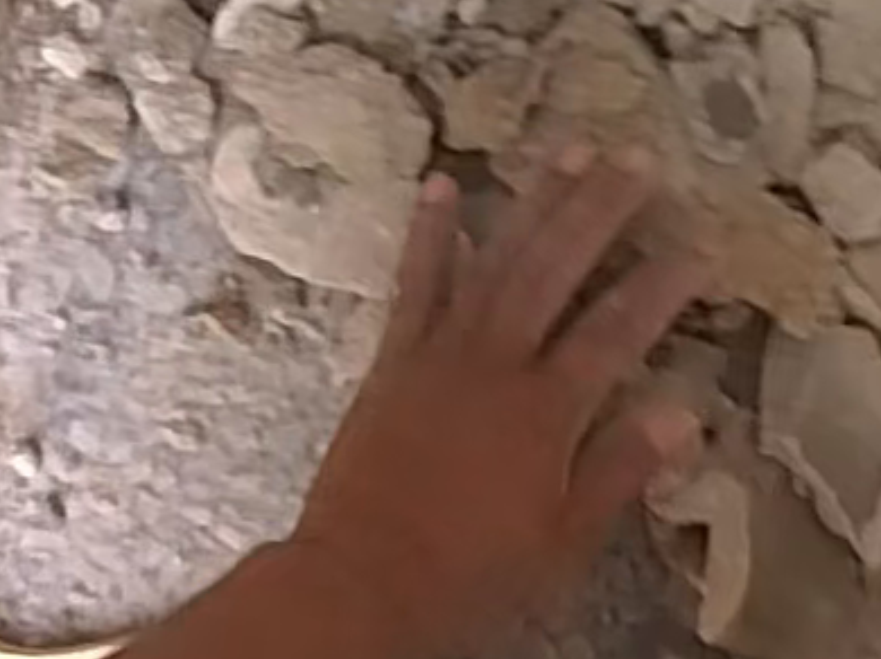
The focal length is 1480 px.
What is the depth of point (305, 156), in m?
0.54
